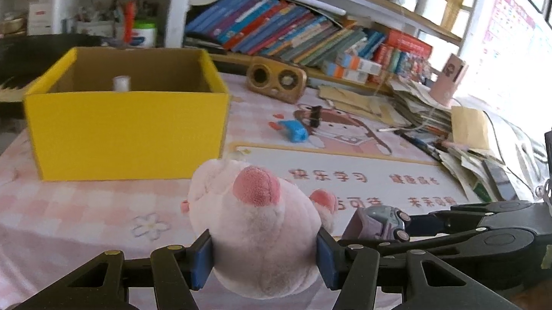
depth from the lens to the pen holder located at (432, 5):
68.1 cm
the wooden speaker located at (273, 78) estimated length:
13.8 cm
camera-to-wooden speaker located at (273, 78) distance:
62.6 cm
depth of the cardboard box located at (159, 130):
29.6 cm
